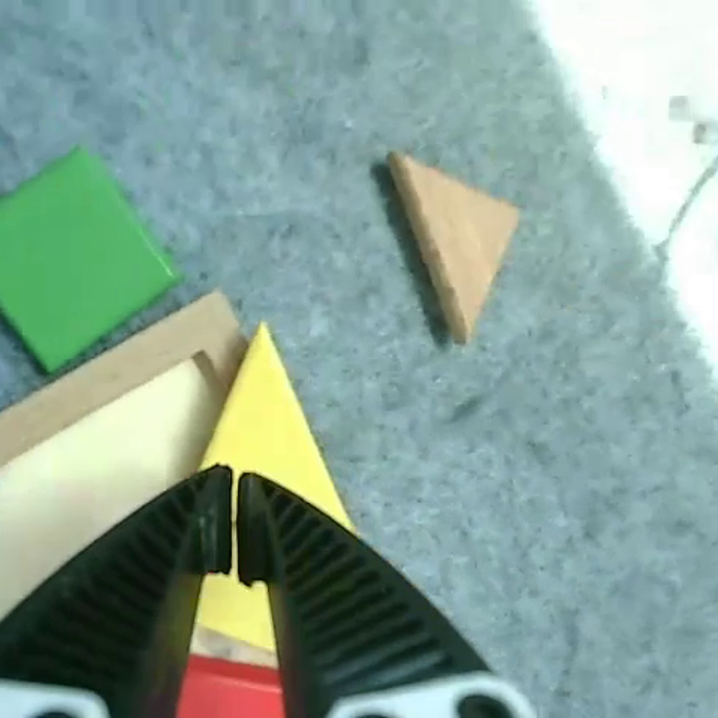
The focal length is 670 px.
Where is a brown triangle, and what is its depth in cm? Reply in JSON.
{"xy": [462, 228], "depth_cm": 15.7}
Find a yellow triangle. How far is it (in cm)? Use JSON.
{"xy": [264, 437], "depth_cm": 15.2}
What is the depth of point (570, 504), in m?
0.177
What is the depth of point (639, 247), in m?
0.176
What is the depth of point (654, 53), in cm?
17.2
